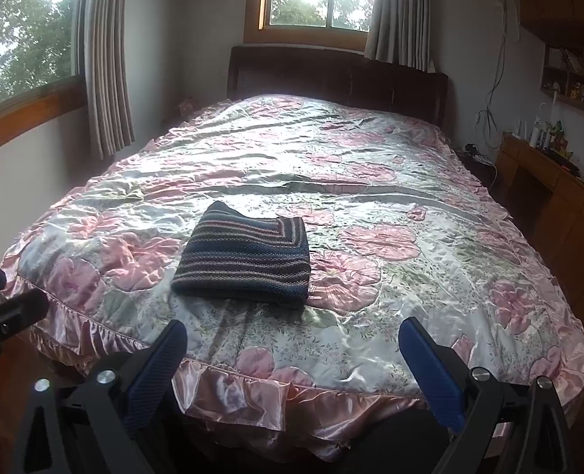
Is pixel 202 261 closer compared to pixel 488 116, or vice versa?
pixel 202 261

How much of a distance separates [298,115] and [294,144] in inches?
18.11

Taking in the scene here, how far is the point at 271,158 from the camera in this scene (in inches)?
43.06

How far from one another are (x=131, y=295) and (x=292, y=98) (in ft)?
5.593

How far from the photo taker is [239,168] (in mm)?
972

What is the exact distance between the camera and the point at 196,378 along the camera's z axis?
1.168ft

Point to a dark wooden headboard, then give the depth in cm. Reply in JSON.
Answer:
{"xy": [336, 75], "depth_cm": 177.3}

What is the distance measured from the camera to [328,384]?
361 millimetres

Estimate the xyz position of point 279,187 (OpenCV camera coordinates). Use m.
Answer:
(-0.041, -0.167, 0.885)

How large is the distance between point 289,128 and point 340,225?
957 millimetres

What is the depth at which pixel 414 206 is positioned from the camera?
813 millimetres

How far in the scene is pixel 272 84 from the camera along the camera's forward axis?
1.885m

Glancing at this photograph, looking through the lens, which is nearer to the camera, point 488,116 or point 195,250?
point 195,250

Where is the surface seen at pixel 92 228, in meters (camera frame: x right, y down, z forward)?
(-0.567, -0.030, 0.591)

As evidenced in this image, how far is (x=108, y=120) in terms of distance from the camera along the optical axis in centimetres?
115.8

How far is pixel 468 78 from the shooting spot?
5.179 feet

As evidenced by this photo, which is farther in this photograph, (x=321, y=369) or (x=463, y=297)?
(x=463, y=297)

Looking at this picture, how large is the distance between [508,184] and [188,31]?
10.430 feet
